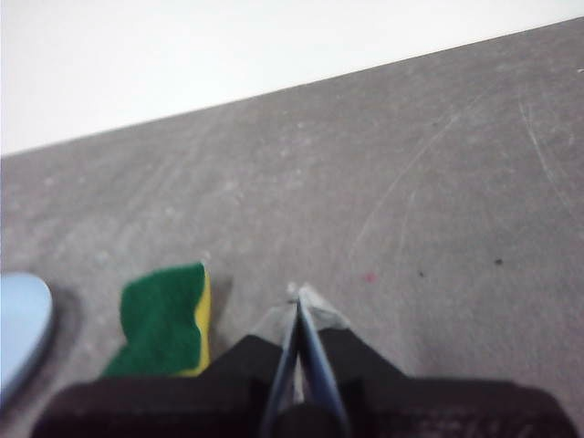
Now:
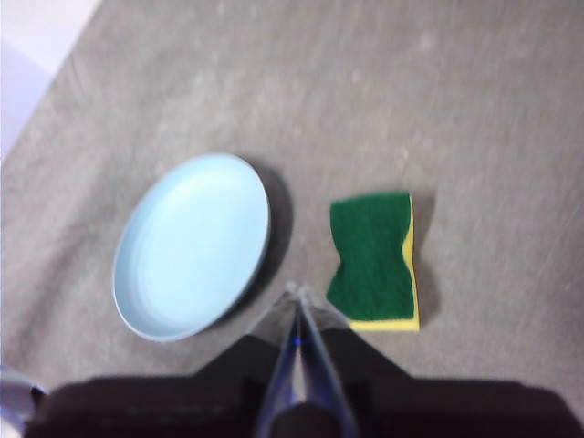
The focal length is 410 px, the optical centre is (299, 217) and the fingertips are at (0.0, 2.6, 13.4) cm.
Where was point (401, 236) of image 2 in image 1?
[194, 301]
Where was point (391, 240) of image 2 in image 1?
[182, 305]
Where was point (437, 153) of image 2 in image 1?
[235, 251]
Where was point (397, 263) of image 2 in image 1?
[187, 322]
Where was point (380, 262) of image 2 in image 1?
[169, 325]
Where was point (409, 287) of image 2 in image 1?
[197, 344]
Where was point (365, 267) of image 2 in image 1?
[151, 331]
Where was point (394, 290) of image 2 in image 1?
[181, 348]
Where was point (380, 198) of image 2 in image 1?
[175, 271]
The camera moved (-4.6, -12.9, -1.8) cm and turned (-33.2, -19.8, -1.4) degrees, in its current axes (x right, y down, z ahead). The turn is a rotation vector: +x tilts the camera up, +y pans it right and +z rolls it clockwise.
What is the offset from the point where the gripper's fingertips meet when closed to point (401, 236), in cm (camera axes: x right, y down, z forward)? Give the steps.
In image 1: (194, 301)
Lens distortion: small
With the camera's turn undone = (194, 301) rotated by (33.2, 19.8, 1.4) degrees = (341, 52)
Shift in y = 52 - 236 = -184 px
Pixels from centre = 52 - 217 = -165 px
Depth = (focal length · move down - pixels from centre · move ahead) / shift = (410 · (-12.9) - (-165) · (-1.8)) / (-184) = (-5289 - 297) / (-184) = -5586 / (-184) = 30.4 cm
Right of the camera = (x - centre x) · depth / focal length = (401 - 299) · 30.4 / 410 = 7.6 cm
Down from the camera = (y - centre y) · depth / focal length = (236 - 217) · 30.4 / 410 = 1.4 cm
Offset = (right, down, depth) - fingertips = (7.6, 1.4, 30.4) - (0.0, 2.6, 13.4) = (7.6, -1.2, 17.0) cm
Would the fingertips close on that exact spot? no
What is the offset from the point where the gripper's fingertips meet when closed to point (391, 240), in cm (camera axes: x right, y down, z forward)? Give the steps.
In image 1: (182, 305)
Lens distortion: small
With the camera's turn undone = (182, 305) rotated by (33.2, 19.8, 1.4) degrees = (330, 56)
Shift in y = 56 - 240 = -184 px
Pixels from centre = 56 - 217 = -161 px
Depth = (focal length · move down - pixels from centre · move ahead) / shift = (410 · (-12.9) - (-161) · (-1.8)) / (-184) = (-5289 - 289.8) / (-184) = -5578.8 / (-184) = 30.3 cm
Right of the camera = (x - centre x) · depth / focal length = (391 - 299) · 30.3 / 410 = 6.8 cm
Down from the camera = (y - centre y) · depth / focal length = (240 - 217) · 30.3 / 410 = 1.7 cm
Offset = (right, down, depth) - fingertips = (6.8, 1.7, 30.3) - (0.0, 2.6, 13.4) = (6.8, -0.9, 16.9) cm
Would the fingertips close on that exact spot? no
